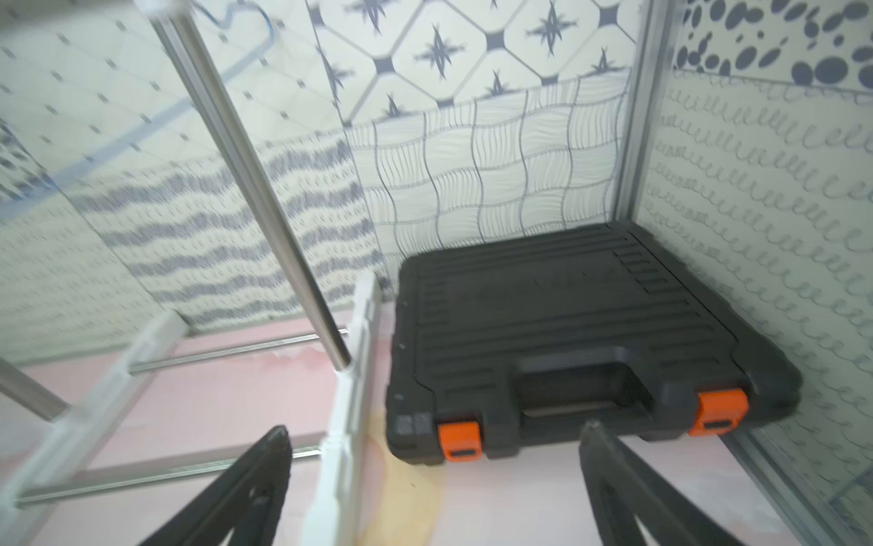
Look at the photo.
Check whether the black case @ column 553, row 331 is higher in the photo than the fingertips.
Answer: Yes.
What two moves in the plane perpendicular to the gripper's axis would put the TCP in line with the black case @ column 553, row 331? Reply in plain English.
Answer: Go 0.127 metres right and 0.115 metres down.
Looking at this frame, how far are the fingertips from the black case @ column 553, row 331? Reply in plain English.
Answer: 0.266 metres away.
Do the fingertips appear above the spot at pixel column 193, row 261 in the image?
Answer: No.
